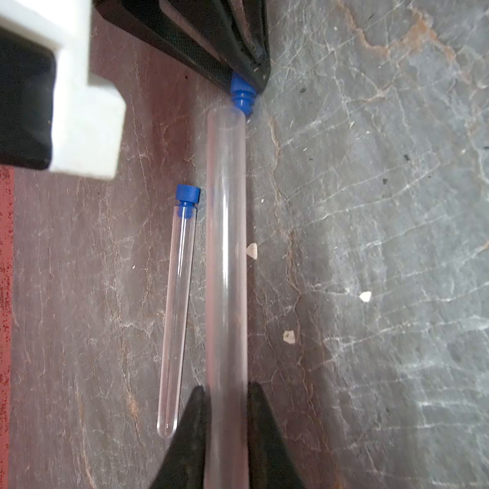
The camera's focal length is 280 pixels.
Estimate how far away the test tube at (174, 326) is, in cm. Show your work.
True size: about 16.4 cm
Opposite edges: (164, 438), (188, 185)
Apparent size = sqrt((188 - 164)^2 + (438 - 185)^2) = 254 px
Depth = focal length * true size / apparent size = 280 * 16.4 / 254 = 18.1 cm
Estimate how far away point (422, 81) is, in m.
0.113
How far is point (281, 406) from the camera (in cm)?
14.7
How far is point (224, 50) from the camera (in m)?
0.127
